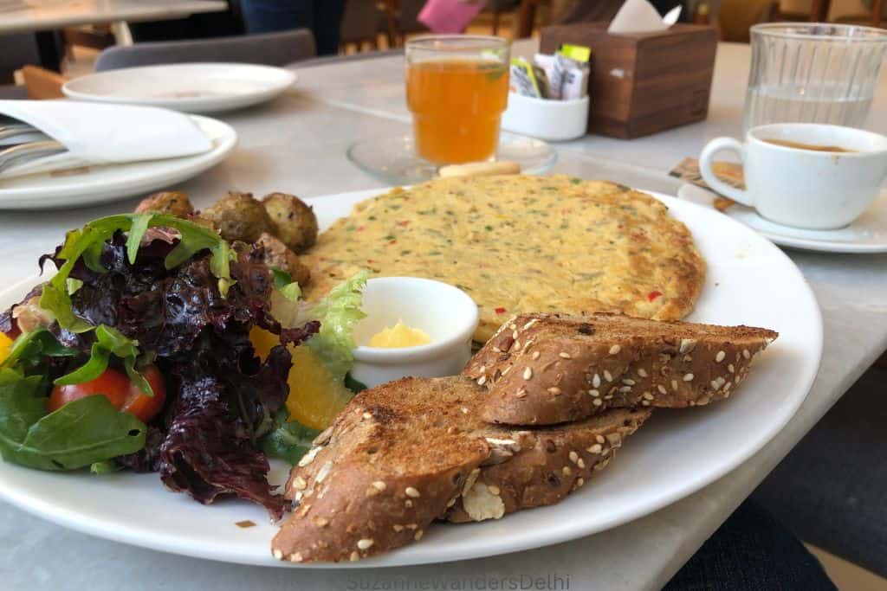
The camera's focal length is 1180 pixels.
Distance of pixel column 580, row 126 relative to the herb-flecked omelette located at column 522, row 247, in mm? 255
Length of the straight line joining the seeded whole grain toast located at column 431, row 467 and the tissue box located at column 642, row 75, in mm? 460
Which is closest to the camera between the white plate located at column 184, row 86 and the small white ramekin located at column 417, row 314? small white ramekin
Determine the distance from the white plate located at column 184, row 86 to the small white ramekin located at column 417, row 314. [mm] 482
